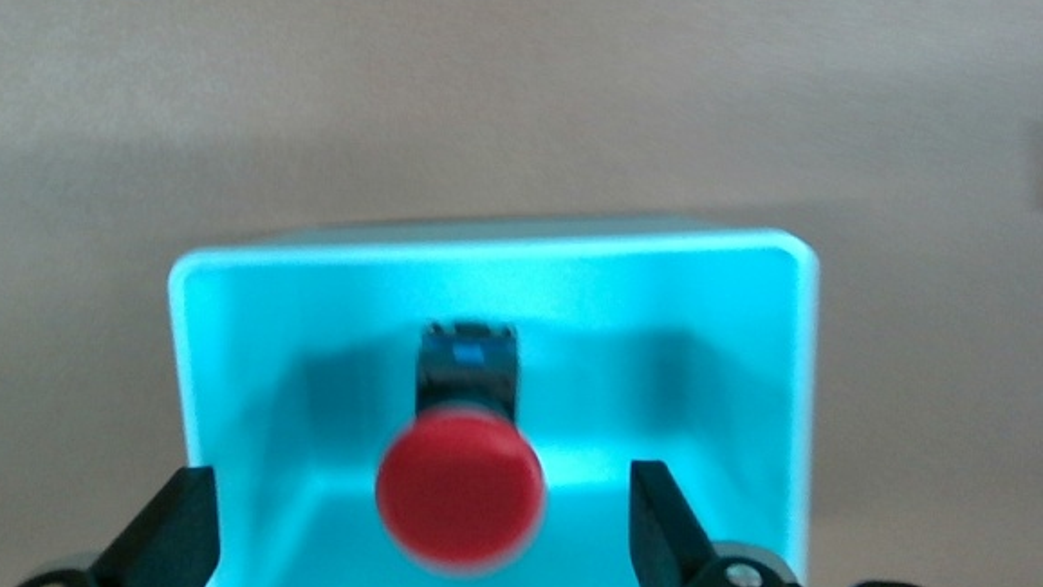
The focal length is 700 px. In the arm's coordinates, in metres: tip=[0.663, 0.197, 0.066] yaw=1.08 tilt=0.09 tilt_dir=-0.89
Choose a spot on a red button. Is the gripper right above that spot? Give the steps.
Red button: at (461, 495)
Spot straight below the gripper: (427, 480)
Gap right in the picture ≈ 0.008 m
Gap up in the picture ≈ 0.002 m
Picture right, in the arm's axes = (cos(yaw), sin(yaw)) = (cos(1.08), sin(1.08)) = (0.471, 0.882)
Picture up, in the arm's axes = (-sin(yaw), cos(yaw)) = (-0.882, 0.471)
Move = gap right × picture right + gap up × picture up = 0.008 × (0.471, 0.882) + 0.002 × (-0.882, 0.471) = (0.002, 0.008) m
New position = tip + move = (0.663, 0.197) + (0.002, 0.008) = (0.665, 0.205) m
Length of the move = √(0.002² + 0.008²) = 0.008 m
Lined up (within 0.02 m)? 0.008 < 0.02, so yes
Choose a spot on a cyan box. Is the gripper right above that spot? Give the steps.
Cyan box: at (233, 372)
Spot straight below the gripper: (427, 480)
Gap right in the picture ≈ -0.052 m
Gap up in the picture ≈ 0.019 m
Picture right, in the arm's axes = (cos(yaw), sin(yaw)) = (cos(1.08), sin(1.08)) = (0.471, 0.882)
Picture up, in the arm's axes = (-sin(yaw), cos(yaw)) = (-0.882, 0.471)
Move = gap right × picture right + gap up × picture up = -0.052 × (0.471, 0.882) + 0.019 × (-0.882, 0.471) = (-0.041, -0.037) m
New position = tip + move = (0.663, 0.197) + (-0.041, -0.037) = (0.622, 0.160) m
Length of the move = √((-0.041)² + (-0.037)²) = 0.055 m
Lined up (within 0.02 m)? 0.055 ≥ 0.02, so no
